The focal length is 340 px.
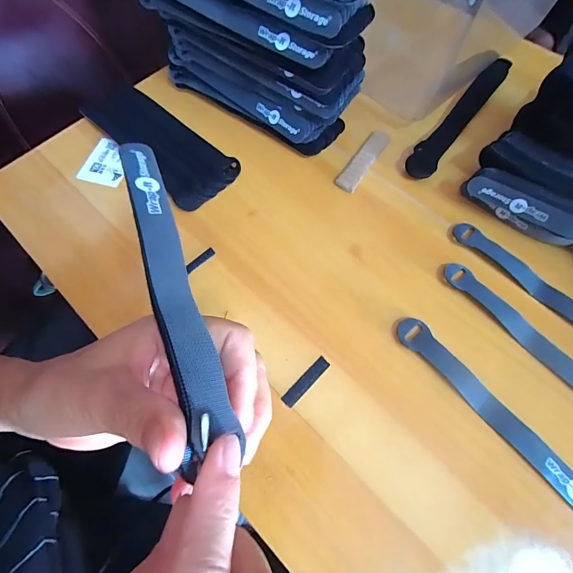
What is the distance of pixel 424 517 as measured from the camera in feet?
0.765

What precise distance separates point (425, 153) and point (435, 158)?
0.042ft

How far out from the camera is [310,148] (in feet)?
1.181

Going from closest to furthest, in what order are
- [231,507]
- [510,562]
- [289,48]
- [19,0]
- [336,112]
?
[231,507] < [510,562] < [289,48] < [336,112] < [19,0]

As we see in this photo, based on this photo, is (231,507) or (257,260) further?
(257,260)

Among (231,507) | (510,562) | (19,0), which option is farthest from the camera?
(19,0)

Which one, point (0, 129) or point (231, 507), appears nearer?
point (231, 507)

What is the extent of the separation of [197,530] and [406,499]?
188mm

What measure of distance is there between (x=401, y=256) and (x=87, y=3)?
0.523 meters

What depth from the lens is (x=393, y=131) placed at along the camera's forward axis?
0.373 metres

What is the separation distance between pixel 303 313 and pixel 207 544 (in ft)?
0.663

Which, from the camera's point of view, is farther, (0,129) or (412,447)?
(0,129)

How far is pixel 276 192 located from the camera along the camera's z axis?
0.346 meters

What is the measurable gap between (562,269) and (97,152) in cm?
48.0

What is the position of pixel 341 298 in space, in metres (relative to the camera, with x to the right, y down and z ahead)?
(0.049, 0.010, 0.299)

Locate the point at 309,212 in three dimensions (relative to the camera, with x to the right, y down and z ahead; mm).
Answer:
(22, -73, 336)

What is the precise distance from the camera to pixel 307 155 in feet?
1.200

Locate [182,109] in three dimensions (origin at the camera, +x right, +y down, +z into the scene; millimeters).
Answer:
(-125, -214, 411)

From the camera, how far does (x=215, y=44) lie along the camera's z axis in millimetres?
334

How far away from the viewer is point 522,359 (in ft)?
0.925

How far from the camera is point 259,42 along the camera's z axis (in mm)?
299

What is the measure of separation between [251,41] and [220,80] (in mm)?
85

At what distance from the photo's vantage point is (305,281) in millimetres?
308
